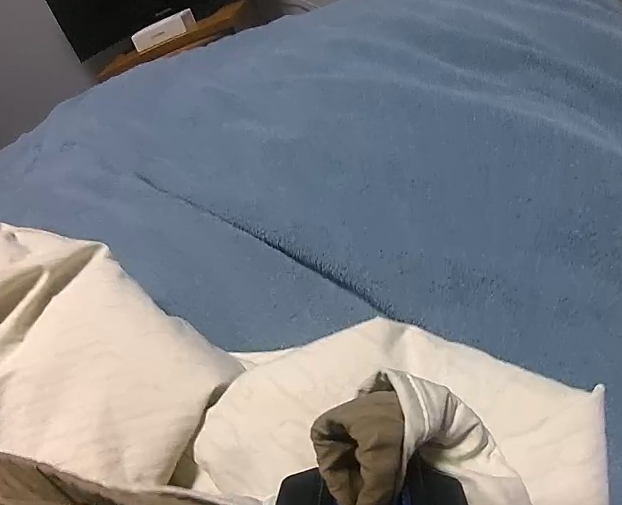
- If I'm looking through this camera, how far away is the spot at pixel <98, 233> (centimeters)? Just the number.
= 38
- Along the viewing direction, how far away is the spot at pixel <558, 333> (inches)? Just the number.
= 7
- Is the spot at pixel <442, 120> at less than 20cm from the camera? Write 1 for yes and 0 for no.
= 0
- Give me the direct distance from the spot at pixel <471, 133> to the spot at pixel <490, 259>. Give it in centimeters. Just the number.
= 11
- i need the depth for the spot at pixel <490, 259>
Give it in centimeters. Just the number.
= 22
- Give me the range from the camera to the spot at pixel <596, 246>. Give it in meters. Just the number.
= 0.20
